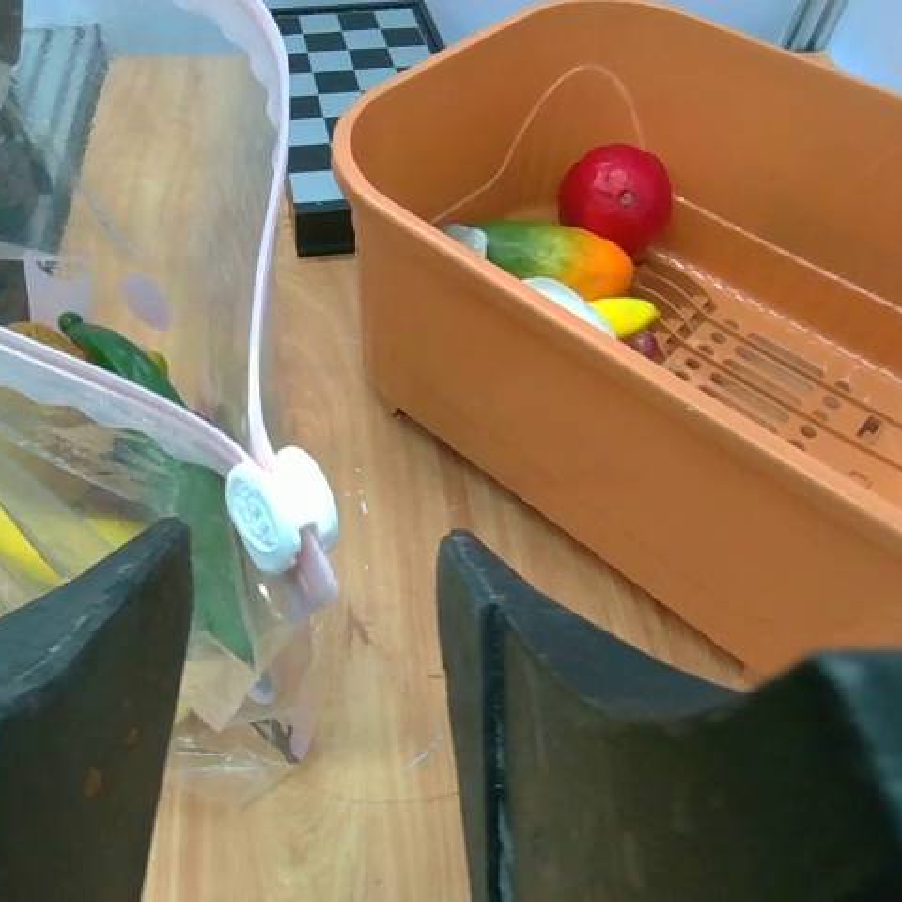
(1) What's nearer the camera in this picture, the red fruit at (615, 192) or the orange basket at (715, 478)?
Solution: orange basket
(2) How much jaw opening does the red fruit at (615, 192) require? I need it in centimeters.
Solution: 6.9
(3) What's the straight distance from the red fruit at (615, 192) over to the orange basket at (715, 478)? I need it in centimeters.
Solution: 25.5
